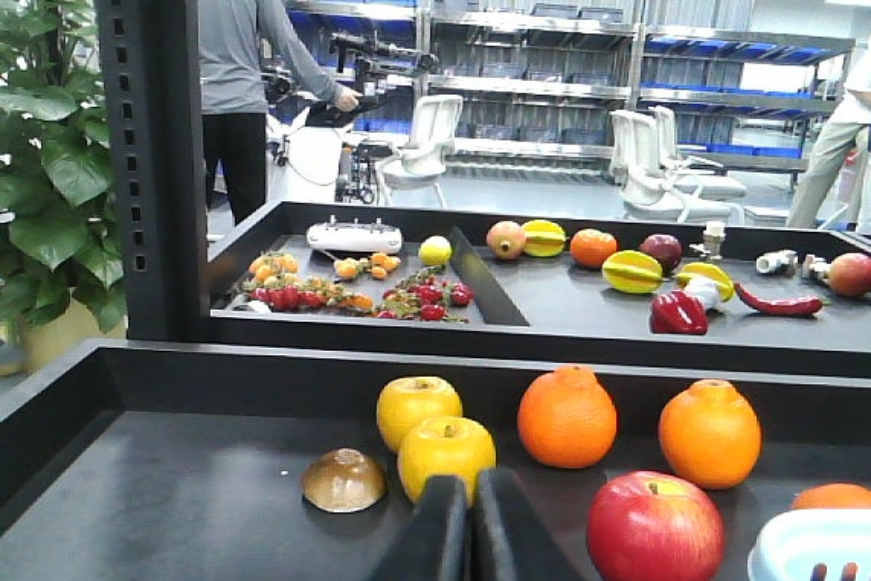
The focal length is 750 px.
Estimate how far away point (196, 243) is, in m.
0.783
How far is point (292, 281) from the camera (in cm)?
114.8
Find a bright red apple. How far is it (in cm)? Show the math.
Location: (656, 532)
Edge pixels: (588, 521), (722, 555)
Span in the image = √((722 - 588)² + (555 - 521)²) = 138 px
Real span ≈ 9.1 cm
Depth = focal length · real span / span in the image = 750 · 9.1 / 138 = 49.5 cm
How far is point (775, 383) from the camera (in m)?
0.777
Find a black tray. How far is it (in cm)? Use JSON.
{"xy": [171, 580], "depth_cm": 52.1}
